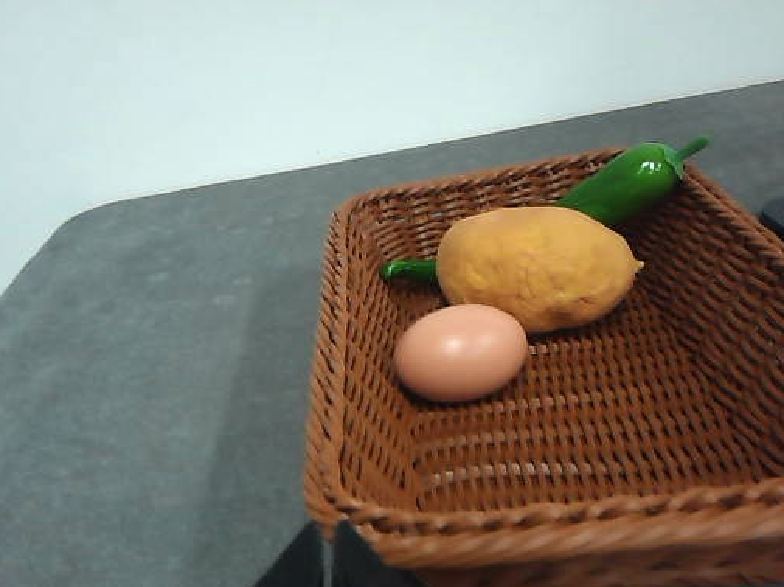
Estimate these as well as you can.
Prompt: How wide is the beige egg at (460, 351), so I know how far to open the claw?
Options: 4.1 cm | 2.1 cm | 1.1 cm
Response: 4.1 cm

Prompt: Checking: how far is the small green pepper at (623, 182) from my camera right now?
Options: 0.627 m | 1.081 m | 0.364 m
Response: 0.364 m

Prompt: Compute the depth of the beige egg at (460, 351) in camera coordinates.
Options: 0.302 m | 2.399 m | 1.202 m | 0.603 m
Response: 0.302 m

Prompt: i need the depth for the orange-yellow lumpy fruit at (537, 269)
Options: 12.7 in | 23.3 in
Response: 12.7 in

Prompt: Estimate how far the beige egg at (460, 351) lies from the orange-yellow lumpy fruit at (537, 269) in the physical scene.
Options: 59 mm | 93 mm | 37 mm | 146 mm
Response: 59 mm

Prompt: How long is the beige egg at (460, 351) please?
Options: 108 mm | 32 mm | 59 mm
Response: 59 mm

